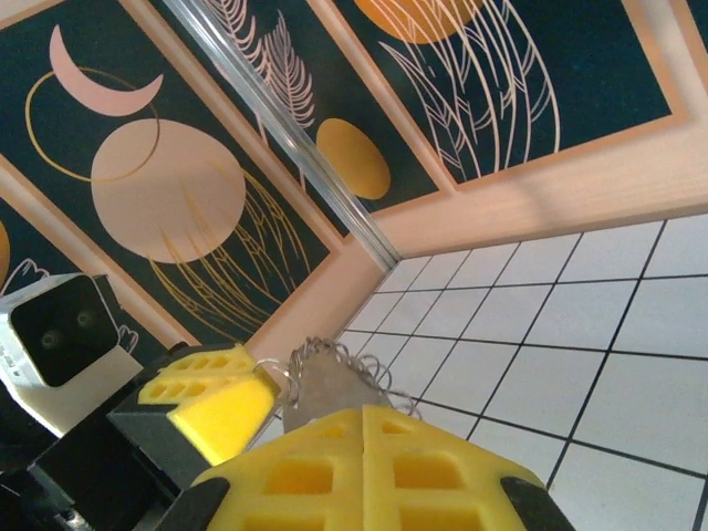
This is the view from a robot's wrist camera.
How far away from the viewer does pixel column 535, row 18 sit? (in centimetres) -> 46.4 cm.
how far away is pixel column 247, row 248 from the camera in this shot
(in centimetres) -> 82.0 cm.
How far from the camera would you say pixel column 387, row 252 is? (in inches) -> 37.7 in.
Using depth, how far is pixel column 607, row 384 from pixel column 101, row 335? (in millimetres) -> 402 mm.
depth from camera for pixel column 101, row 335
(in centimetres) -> 20.9 cm.
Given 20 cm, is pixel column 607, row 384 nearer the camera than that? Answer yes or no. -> No.
